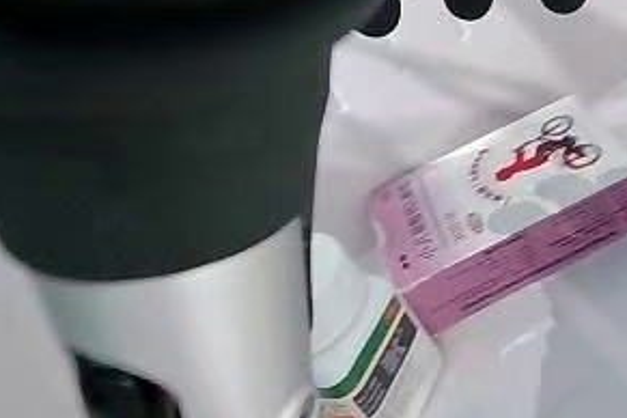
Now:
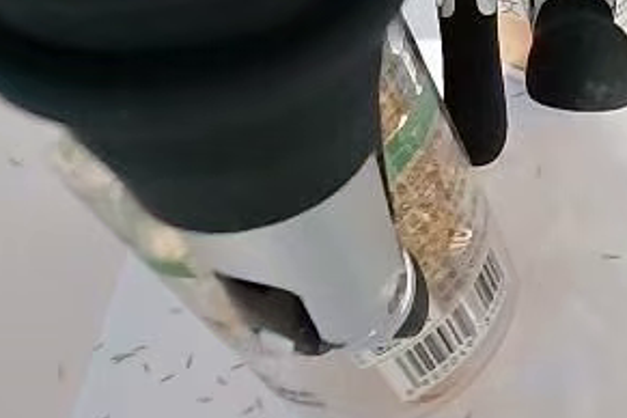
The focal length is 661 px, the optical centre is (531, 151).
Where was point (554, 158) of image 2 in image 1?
out of view
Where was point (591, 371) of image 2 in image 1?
out of view
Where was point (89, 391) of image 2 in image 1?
out of view
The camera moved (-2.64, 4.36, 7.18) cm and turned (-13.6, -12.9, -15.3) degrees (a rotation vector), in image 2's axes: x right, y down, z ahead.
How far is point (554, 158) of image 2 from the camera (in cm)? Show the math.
Match in image 1: out of view, so can't triangulate
Estimated depth ~ 15.3 cm
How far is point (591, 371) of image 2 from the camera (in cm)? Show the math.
Match in image 1: out of view, so can't triangulate
Estimated depth ~ 11.7 cm
